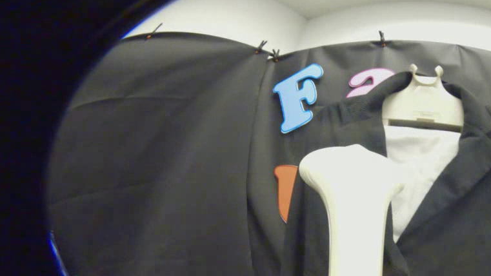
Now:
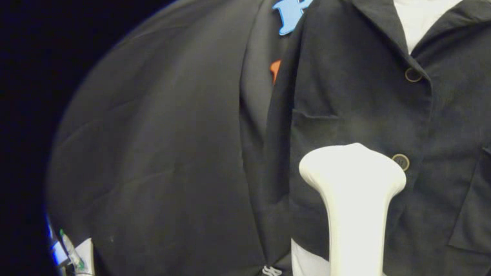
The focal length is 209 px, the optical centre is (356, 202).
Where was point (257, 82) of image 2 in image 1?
[263, 186]
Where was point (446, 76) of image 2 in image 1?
[428, 261]
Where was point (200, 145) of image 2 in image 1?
[212, 241]
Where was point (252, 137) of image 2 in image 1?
[260, 238]
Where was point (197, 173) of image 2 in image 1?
[210, 265]
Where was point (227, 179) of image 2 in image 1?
[237, 273]
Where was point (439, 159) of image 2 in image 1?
out of view
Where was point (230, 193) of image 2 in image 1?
out of view
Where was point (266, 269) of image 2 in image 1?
out of view
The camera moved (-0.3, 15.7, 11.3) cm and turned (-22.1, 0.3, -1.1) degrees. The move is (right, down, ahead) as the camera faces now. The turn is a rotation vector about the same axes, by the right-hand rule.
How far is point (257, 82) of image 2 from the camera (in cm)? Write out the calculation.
Match in image 1: (263, 186)
Lens distortion: too large to triangulate
Depth by eye: about 62.6 cm
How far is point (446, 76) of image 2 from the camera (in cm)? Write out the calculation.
Match in image 1: (428, 261)
Lens distortion: too large to triangulate
Depth by eye: about 18.2 cm
